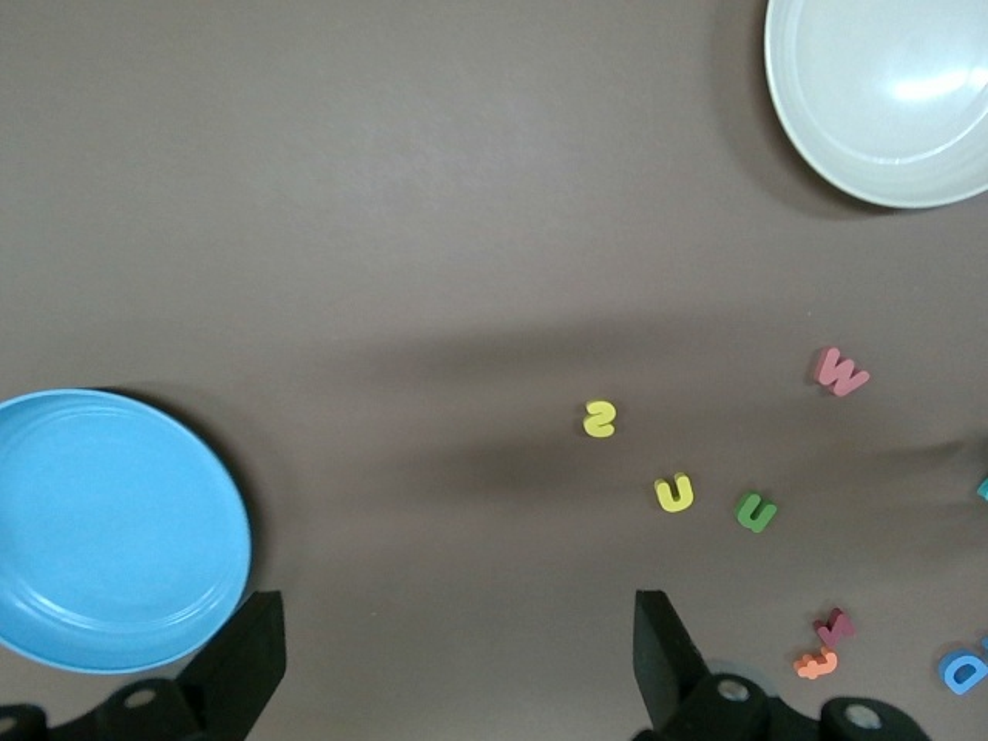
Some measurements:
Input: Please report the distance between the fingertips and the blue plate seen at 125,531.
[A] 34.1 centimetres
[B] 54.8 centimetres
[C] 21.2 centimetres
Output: [A] 34.1 centimetres
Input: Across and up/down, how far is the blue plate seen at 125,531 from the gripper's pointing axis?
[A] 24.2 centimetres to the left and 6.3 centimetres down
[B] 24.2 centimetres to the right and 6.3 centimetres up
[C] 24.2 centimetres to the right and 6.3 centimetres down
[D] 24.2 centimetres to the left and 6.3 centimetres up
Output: [A] 24.2 centimetres to the left and 6.3 centimetres down
